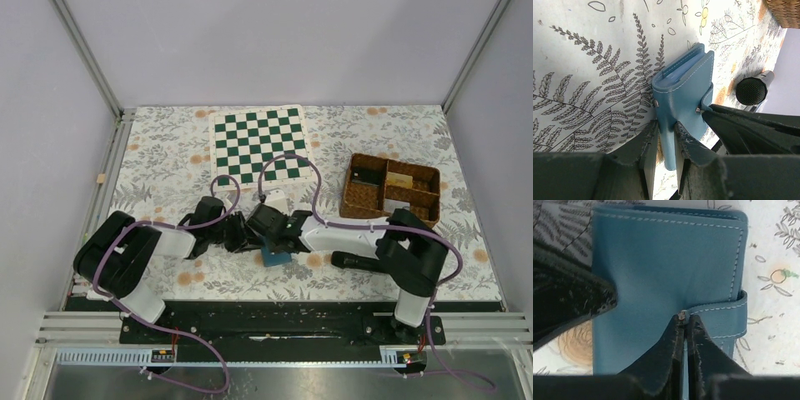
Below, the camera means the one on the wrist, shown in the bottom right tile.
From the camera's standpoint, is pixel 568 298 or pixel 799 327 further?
pixel 799 327

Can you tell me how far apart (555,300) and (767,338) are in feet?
0.384

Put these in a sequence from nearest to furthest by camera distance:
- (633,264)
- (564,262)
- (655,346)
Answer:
(655,346) → (564,262) → (633,264)

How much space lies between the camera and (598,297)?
0.144m

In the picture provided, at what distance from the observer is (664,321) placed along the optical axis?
15.8 centimetres

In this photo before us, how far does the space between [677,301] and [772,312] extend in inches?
2.27

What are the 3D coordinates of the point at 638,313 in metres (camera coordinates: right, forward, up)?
(-0.014, 0.157, -0.006)

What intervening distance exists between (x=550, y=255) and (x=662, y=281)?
53mm

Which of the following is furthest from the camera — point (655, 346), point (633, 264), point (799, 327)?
point (799, 327)

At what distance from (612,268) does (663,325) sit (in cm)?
3.9

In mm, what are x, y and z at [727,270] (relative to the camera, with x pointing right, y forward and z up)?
(30, 150, 15)

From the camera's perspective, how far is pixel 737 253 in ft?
0.483

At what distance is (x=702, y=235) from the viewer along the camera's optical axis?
0.469ft

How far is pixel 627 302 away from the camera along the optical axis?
15.5 centimetres

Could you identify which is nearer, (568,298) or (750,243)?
(568,298)

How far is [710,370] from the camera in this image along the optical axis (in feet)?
0.275

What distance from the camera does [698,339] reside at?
0.109m

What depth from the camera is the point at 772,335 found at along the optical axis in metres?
0.176

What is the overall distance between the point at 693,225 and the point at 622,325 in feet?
0.207

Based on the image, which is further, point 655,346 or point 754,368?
point 754,368

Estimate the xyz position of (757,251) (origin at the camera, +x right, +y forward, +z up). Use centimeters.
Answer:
(4.9, 16.0, 2.6)

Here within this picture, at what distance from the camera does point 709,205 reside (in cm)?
15.3

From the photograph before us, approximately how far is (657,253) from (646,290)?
0.020m
